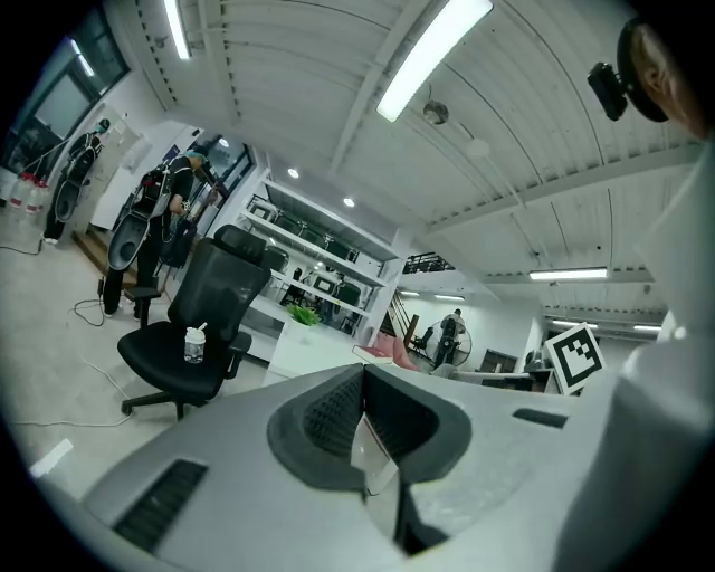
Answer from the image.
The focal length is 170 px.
Kindly provide the distance between the point at (504, 272) and the point at (351, 188). (in m) Round it.
3.4 m
Report the depth value at the plant near (304, 315). (in m) Round it.
0.7 m
I'd like the distance from the camera to the point at (232, 205). (in m) Round it.
5.3 m
distance camera the point at (260, 368)
(in m) Round it.
1.5 m
Length of the straight line joining the plant near (304, 315) and the point at (232, 205)? (in m) Round it.
7.3 m
What distance separates the point at (303, 136) from the camera? (in m) Round it.
1.9 m
